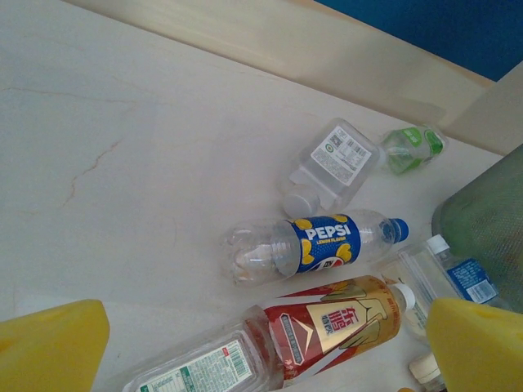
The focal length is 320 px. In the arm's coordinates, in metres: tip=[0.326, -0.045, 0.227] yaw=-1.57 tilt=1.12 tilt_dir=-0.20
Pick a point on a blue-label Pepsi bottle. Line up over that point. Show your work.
Blue-label Pepsi bottle: at (327, 243)
Going straight down, the gripper lands at: (176, 378)
Gap right in the picture ≈ 0.129 m
Gap up in the picture ≈ 0.123 m
Picture right, in the arm's axes = (cos(yaw), sin(yaw)) = (cos(-1.57), sin(-1.57)) = (0.001, -1.000)
Picture up, in the arm's axes = (-sin(yaw), cos(yaw)) = (1.000, 0.001)
Move = gap right × picture right + gap up × picture up = 0.129 × (0.001, -1.000) + 0.123 × (1.000, 0.001) = (0.123, -0.129) m
New position = tip + move = (0.326, -0.045) + (0.123, -0.129) = (0.449, -0.174) m
Distance to move = √(0.123² + (-0.129)²) = 0.178 m
Lined up already (within 0.02 m)? 0.178 ≥ 0.02, so no
